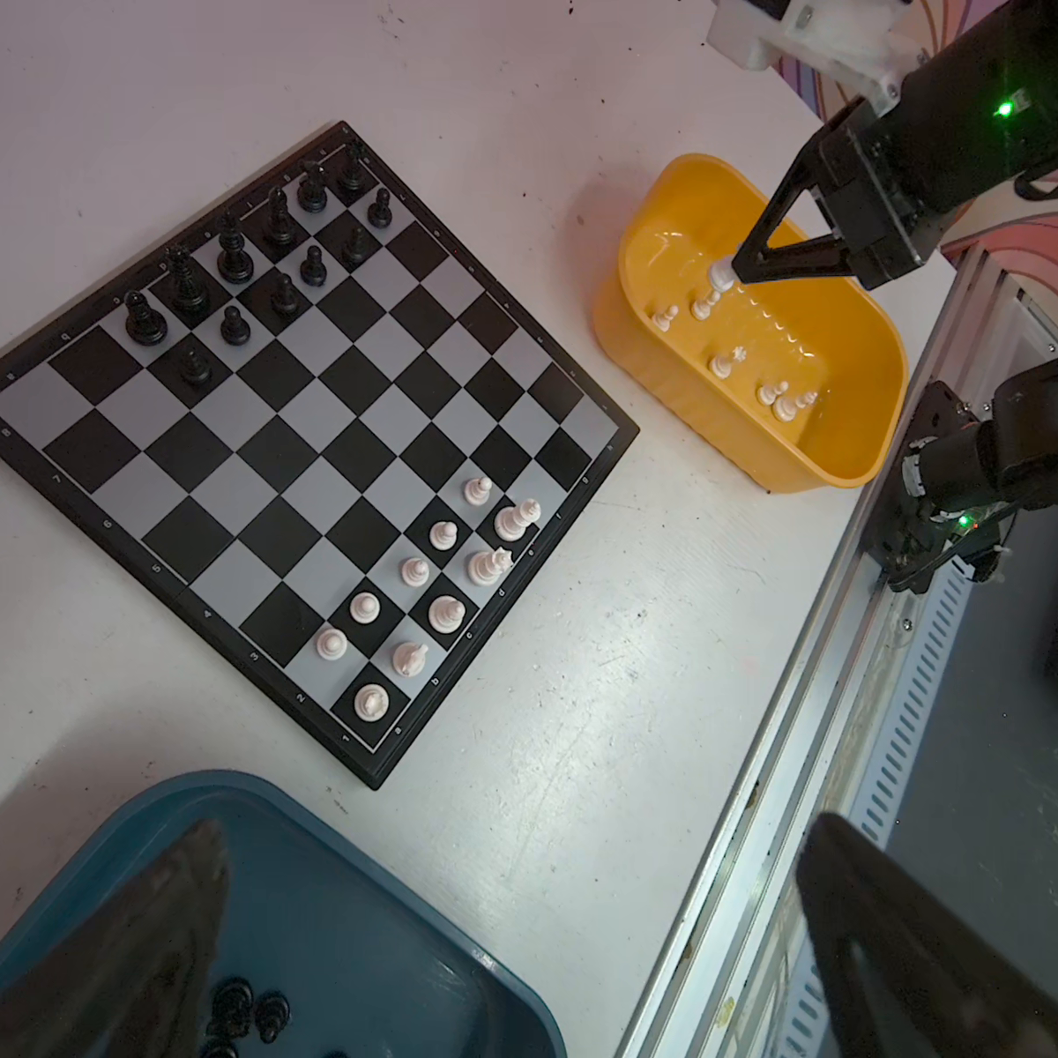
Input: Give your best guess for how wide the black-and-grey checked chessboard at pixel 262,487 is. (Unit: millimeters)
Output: 285
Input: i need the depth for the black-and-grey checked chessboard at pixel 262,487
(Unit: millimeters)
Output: 332
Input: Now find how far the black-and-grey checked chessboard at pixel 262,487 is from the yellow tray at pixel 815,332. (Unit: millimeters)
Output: 455
